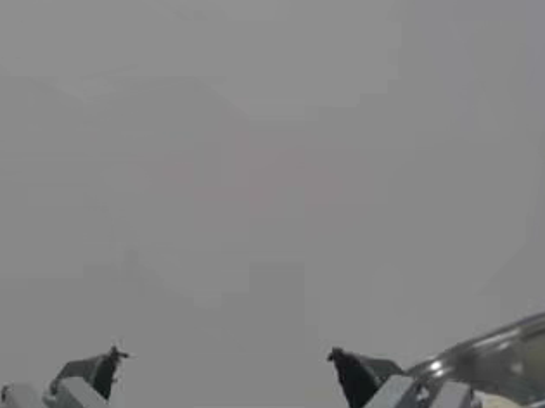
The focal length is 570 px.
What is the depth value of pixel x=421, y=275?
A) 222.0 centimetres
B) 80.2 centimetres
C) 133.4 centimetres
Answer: B
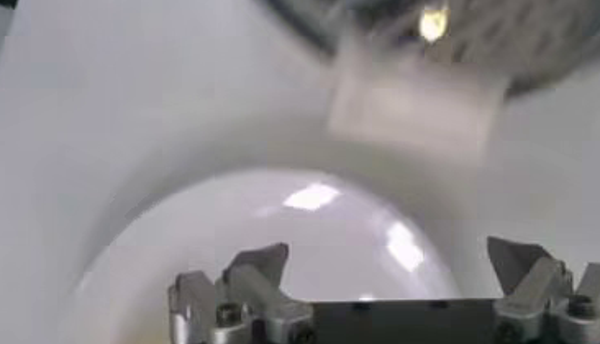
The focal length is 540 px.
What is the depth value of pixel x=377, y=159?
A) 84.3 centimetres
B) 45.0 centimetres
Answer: B
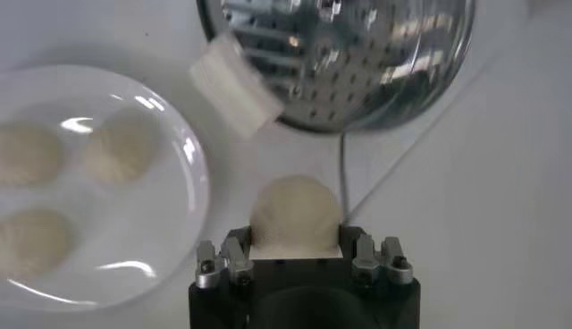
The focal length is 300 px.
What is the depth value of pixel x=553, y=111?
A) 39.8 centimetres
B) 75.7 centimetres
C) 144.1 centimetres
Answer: B
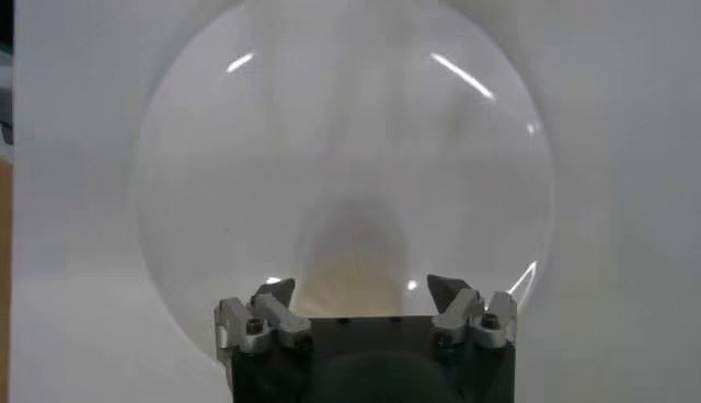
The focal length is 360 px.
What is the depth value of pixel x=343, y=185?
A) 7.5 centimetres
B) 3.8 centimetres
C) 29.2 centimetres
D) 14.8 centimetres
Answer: C
